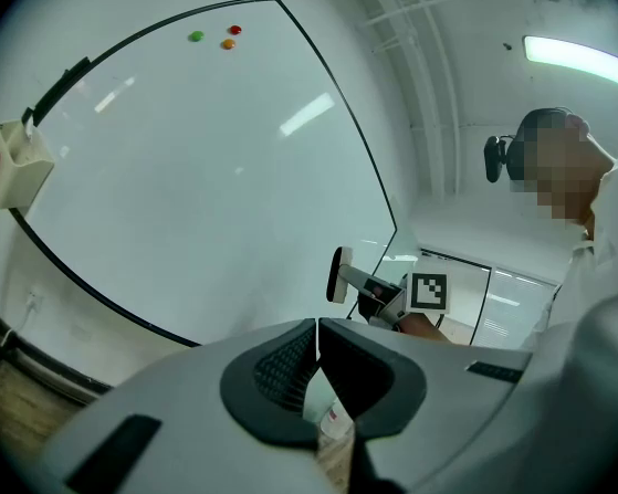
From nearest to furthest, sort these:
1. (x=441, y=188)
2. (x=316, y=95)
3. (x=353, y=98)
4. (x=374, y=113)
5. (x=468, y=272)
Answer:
(x=316, y=95) < (x=353, y=98) < (x=374, y=113) < (x=441, y=188) < (x=468, y=272)

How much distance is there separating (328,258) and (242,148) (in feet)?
1.42

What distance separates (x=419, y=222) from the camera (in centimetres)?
210.9

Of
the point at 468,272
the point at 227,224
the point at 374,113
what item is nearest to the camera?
the point at 227,224

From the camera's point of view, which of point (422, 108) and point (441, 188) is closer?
point (422, 108)

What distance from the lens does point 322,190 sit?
1.662 ft

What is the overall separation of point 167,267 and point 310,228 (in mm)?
386

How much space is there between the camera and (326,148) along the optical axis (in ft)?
1.56

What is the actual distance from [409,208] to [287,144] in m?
2.34

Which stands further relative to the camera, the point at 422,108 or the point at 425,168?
the point at 425,168

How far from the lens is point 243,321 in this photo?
0.43m

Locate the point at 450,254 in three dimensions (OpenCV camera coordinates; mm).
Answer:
(1745, 111, 1685)

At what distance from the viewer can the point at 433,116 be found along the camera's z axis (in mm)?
1181

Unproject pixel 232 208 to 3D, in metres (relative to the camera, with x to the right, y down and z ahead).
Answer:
(-0.173, -0.086, 0.353)

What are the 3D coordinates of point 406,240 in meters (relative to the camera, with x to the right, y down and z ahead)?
(1.068, -0.067, 1.671)

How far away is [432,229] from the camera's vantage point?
1959mm

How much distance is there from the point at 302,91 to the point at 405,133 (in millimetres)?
1945

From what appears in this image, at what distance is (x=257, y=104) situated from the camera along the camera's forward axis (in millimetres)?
317

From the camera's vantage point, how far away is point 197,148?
274mm

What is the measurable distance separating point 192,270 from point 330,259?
431mm

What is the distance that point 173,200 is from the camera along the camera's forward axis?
27.3 centimetres

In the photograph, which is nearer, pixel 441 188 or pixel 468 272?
pixel 441 188

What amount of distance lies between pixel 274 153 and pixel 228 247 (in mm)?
258
